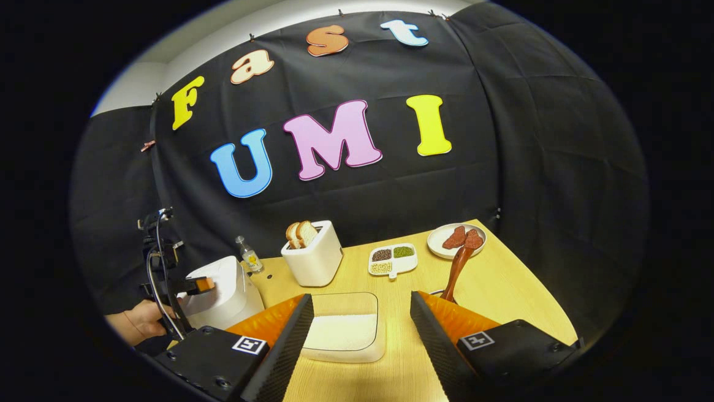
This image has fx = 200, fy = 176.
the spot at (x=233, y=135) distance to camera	28.7 in.
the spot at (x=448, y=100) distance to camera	26.9 in.
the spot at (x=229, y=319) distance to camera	11.9 in.
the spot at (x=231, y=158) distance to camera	29.9 in.
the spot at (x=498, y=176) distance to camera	30.8 in.
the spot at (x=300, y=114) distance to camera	28.2 in.
